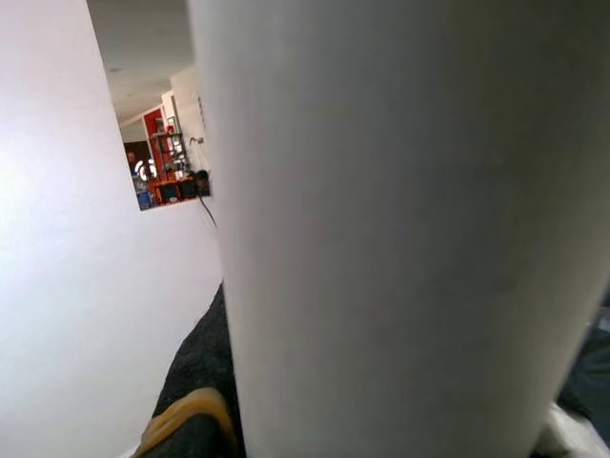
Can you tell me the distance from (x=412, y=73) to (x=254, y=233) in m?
0.024

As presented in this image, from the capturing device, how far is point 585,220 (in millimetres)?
41

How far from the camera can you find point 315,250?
0.142 feet

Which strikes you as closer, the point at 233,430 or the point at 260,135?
the point at 260,135

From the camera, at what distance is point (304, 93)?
3.7cm

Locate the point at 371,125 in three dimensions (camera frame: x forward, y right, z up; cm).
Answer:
(3.7, 0.6, 1.0)

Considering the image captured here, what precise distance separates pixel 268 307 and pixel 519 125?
0.115 ft

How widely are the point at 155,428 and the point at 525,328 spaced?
0.057 metres

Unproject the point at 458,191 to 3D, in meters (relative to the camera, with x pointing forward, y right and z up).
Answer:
(0.038, 0.015, 0.003)

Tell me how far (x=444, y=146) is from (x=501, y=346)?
0.092ft

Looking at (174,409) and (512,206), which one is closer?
(512,206)

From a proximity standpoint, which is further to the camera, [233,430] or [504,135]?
[233,430]

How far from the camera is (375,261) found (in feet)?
0.140

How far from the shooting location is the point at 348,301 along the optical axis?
4.6 centimetres

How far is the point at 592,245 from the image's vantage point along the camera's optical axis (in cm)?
4.4

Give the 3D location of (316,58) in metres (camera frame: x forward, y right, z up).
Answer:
(0.036, 0.001, 0.016)

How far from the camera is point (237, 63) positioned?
0.042 m

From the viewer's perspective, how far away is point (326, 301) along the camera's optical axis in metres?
0.046

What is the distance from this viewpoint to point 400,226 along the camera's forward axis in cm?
4.0
